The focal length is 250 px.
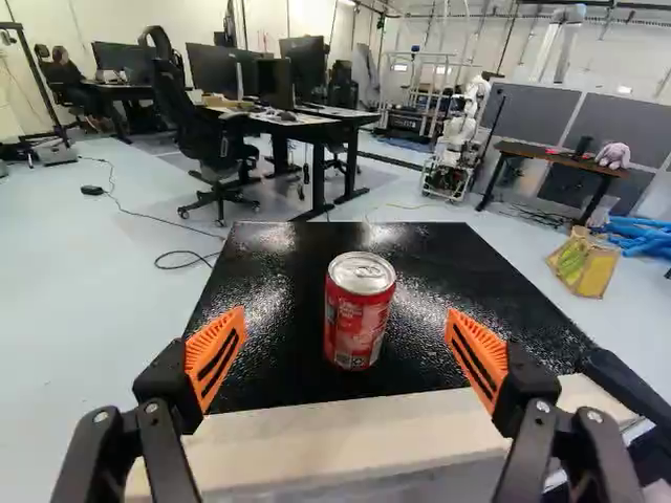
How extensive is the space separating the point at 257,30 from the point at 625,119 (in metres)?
6.124

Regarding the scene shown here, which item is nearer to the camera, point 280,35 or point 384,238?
point 384,238

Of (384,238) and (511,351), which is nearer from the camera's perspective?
(511,351)

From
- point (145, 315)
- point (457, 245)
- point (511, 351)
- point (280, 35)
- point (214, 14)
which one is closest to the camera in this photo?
point (511, 351)

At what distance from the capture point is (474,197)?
3048 mm

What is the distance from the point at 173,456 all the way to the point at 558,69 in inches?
164.80

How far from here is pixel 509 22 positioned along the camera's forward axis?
5169 millimetres

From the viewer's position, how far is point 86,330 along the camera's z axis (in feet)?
3.695

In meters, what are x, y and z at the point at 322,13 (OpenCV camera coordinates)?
(-0.507, -5.667, 5.539)

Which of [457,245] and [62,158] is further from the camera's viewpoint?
[62,158]

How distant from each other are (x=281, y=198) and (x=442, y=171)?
1760 millimetres

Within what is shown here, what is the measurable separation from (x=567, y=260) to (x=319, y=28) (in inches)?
274.48

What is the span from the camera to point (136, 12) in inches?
143.63

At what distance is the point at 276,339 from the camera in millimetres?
264

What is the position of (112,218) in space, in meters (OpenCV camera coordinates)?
(-1.833, -0.351, 1.942)

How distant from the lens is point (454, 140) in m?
2.536

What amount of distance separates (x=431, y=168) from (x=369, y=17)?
564.1 cm

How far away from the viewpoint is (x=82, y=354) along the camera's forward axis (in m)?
1.030

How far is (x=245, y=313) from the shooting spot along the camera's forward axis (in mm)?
287

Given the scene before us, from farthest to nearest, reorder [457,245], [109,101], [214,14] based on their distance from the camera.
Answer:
[214,14], [109,101], [457,245]

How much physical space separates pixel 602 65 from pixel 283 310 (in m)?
8.385

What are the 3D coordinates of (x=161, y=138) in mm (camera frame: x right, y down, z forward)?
(-3045, -2067, 4109)

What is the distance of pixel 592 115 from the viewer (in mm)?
2295
